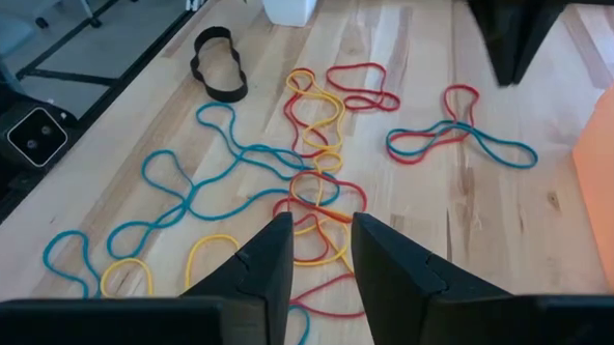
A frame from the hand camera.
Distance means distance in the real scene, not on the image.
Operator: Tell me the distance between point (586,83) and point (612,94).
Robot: 5.2 in
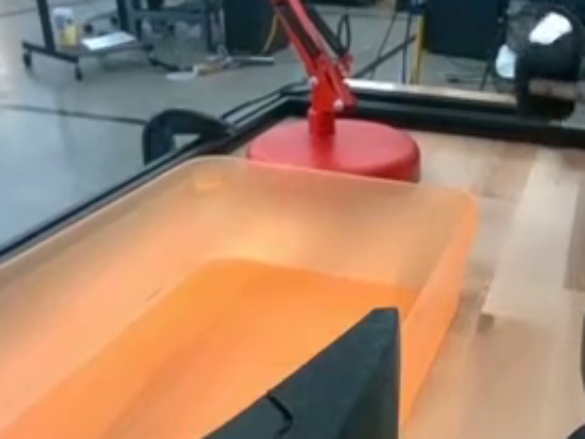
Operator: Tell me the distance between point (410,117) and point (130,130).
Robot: 113.2 in
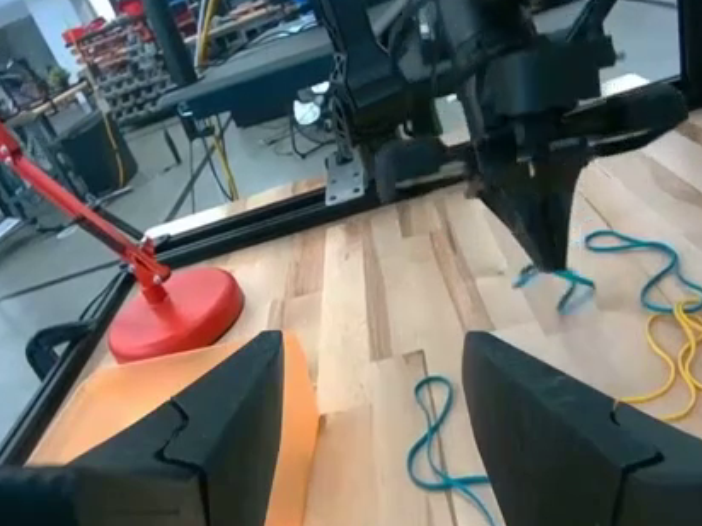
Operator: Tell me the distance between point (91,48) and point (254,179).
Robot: 81.4 in
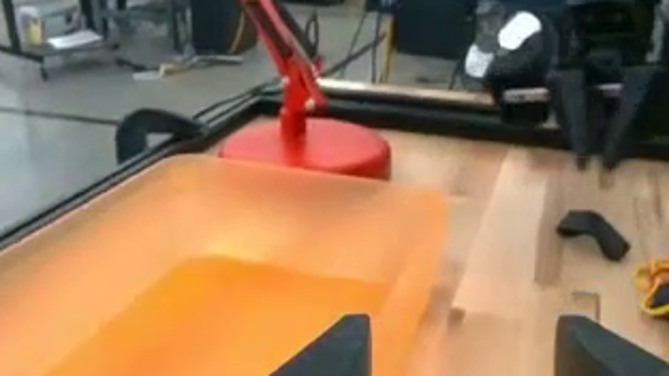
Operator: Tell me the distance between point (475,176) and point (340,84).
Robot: 10.6 in
